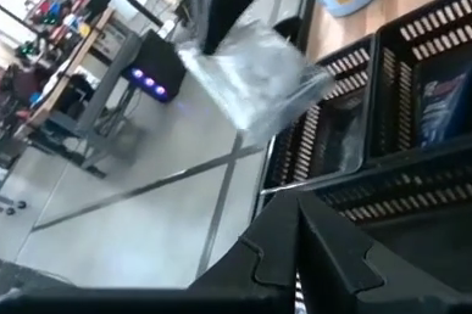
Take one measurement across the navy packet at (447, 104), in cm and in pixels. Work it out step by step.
True span: about 3.9 cm
Edge pixels: (419, 103), (468, 105)
Span in pixels = sqrt((468 - 419)^2 + (105 - 103)^2) = 49 px
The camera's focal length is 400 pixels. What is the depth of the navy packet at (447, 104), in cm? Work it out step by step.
Distance from the camera = focal length * true span / span in pixels = 400 * 3.9 / 49 = 31.8 cm
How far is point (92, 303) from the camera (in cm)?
3.4
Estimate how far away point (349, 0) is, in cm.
51.6
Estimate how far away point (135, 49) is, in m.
3.71
